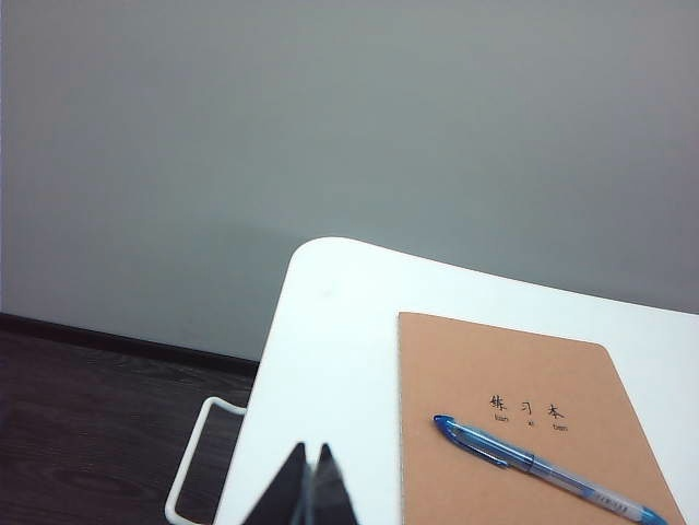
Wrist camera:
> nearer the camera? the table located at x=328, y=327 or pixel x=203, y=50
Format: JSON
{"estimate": "table located at x=328, y=327"}
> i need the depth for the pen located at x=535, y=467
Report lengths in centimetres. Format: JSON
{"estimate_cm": 31.3}
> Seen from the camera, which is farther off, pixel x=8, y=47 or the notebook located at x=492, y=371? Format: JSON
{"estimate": "pixel x=8, y=47"}
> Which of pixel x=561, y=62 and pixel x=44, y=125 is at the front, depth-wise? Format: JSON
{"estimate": "pixel x=561, y=62"}
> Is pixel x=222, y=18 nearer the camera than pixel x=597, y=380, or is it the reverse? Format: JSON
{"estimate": "pixel x=597, y=380"}
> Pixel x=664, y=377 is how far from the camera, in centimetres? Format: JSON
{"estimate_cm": 40.9}
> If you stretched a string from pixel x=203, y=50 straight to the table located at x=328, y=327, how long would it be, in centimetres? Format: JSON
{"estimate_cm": 51.8}
